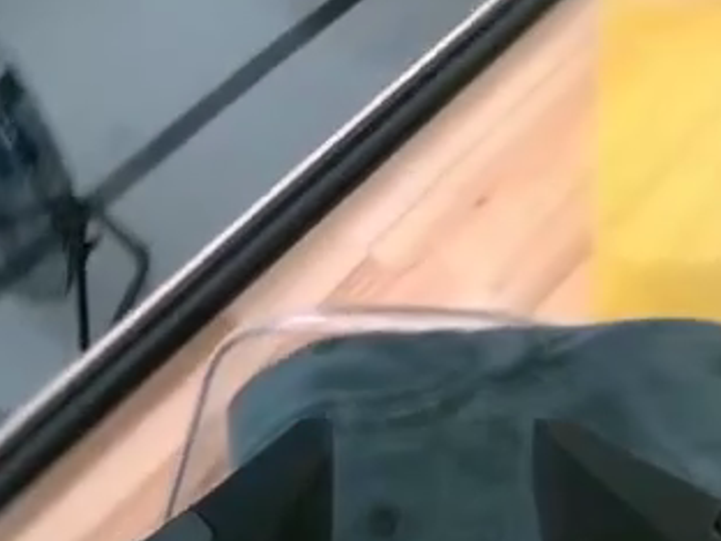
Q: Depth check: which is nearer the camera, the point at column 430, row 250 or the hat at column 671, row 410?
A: The hat at column 671, row 410
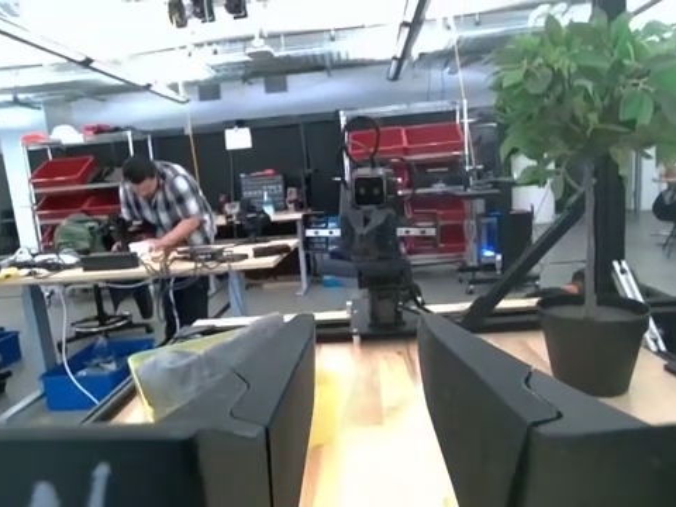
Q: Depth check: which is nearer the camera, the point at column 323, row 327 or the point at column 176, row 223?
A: The point at column 323, row 327
